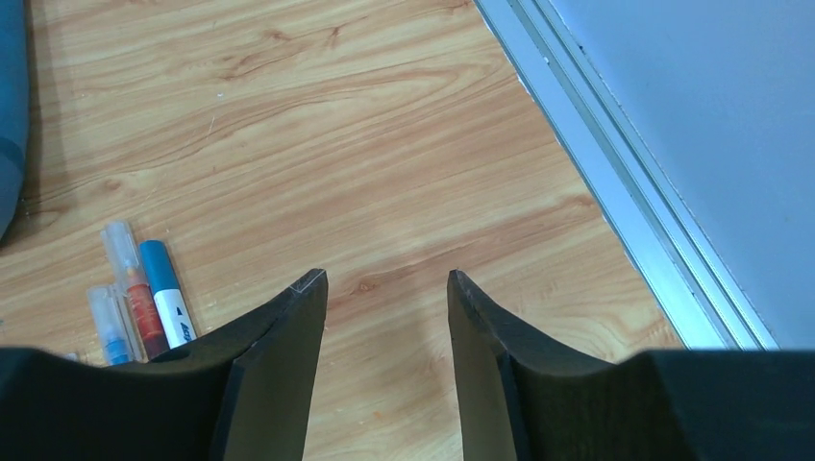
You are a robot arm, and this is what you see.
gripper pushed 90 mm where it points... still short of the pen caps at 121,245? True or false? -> False.
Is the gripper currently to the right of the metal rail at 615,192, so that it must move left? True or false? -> False.
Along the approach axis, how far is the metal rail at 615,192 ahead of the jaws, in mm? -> 101 mm.
